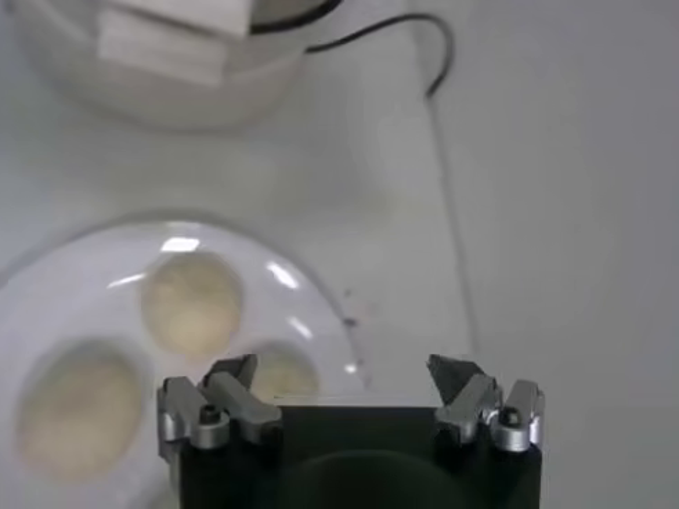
* **distance from camera to the plate at (x=0, y=318):** 12.1 inches
* **measured depth of pixel (x=519, y=116):** 18.2 inches
* **pixel (x=194, y=136) observed depth:** 17.1 inches
* **pixel (x=382, y=230) depth (from camera):** 19.5 inches
* **measured depth of pixel (x=206, y=282):** 15.1 inches
* **pixel (x=168, y=166) z distance from camera:** 16.3 inches
* **pixel (x=563, y=404) camera range:** 15.8 inches
